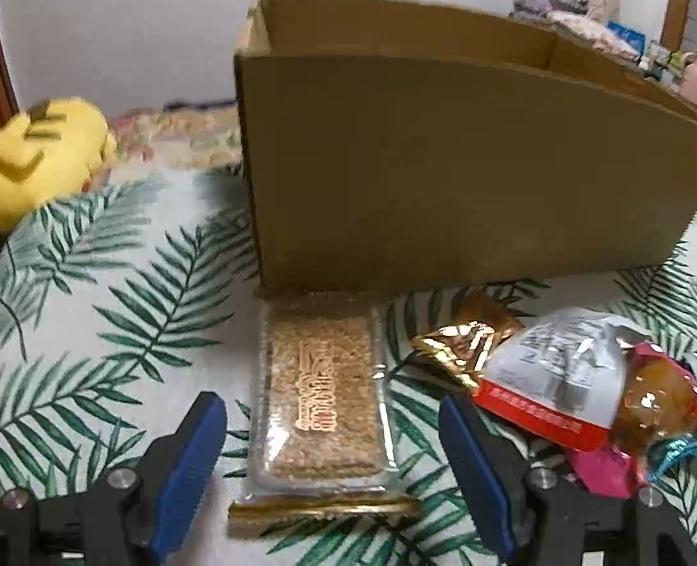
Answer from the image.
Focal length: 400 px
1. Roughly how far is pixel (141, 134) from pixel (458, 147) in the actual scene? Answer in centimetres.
~102.0 cm
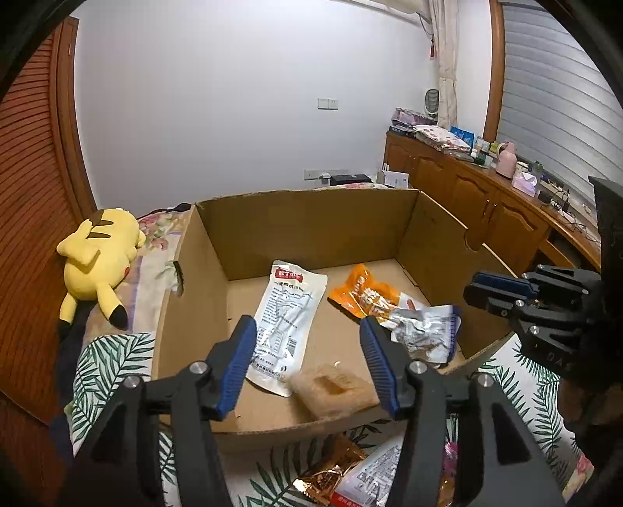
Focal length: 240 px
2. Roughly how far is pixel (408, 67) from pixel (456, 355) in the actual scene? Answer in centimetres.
~232.1 cm
